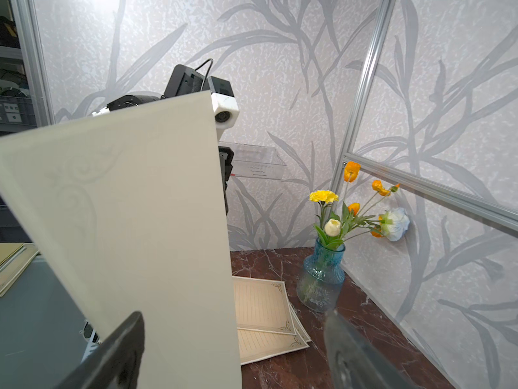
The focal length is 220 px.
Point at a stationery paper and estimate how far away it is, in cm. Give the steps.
Location: (260, 297)
Endpoints: (261, 331), (266, 279)
Size in pixels = √((266 − 261)² + (331 − 279)²) = 52 px
Physical size ≈ 16.8 cm
Depth = focal length × physical size ÷ size in pixels = 220 × 16.8 ÷ 52 = 71.1 cm
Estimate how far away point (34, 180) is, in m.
0.089
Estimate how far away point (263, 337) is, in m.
0.568
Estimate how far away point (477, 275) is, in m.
0.511
